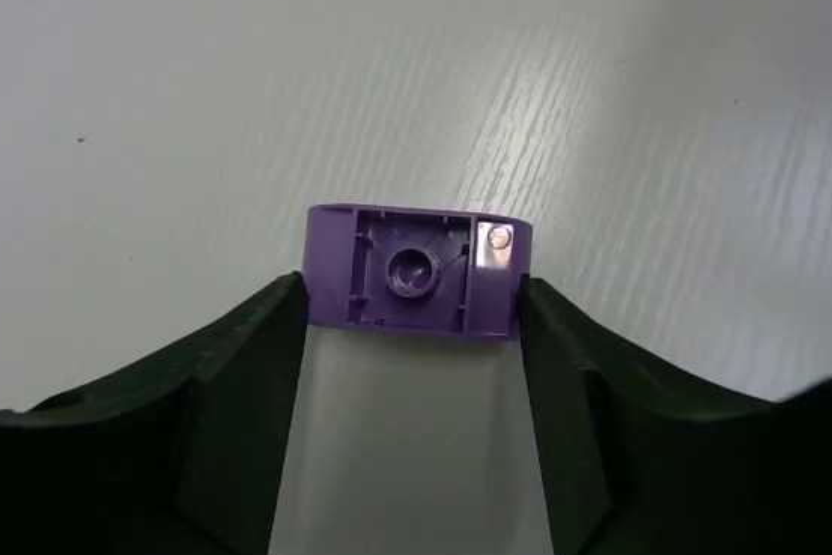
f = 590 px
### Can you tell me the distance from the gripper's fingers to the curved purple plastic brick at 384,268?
9 millimetres

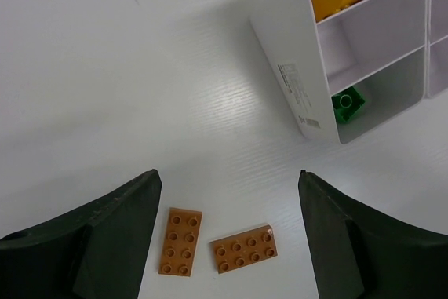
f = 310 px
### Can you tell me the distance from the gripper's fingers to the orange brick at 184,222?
166 millimetres

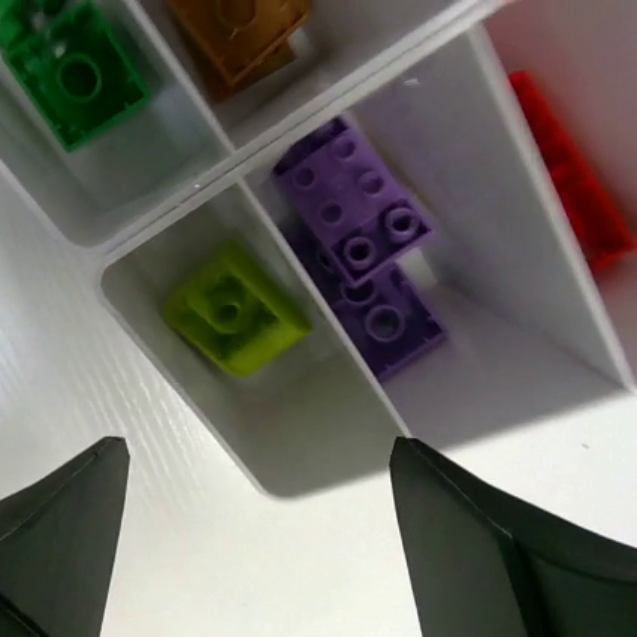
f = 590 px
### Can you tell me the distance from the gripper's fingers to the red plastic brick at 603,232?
122 millimetres

